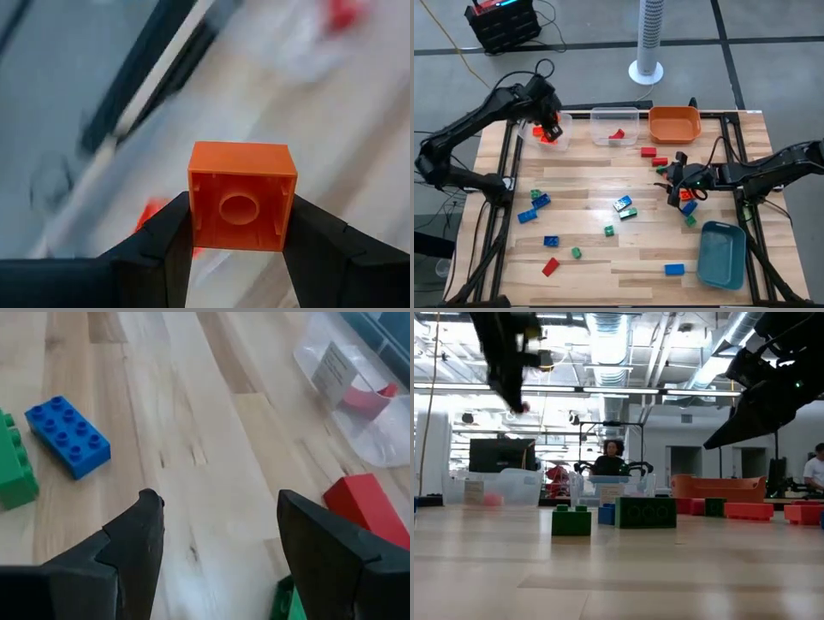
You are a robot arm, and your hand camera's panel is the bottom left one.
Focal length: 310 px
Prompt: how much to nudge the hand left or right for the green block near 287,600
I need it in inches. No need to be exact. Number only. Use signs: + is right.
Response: 2

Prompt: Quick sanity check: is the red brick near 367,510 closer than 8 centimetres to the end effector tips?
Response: no

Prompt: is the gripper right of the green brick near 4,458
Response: yes

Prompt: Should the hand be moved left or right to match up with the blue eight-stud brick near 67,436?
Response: left

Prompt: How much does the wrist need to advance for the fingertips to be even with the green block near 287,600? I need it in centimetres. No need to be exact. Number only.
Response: 4

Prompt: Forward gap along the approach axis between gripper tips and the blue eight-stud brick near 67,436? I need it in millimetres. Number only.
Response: 115

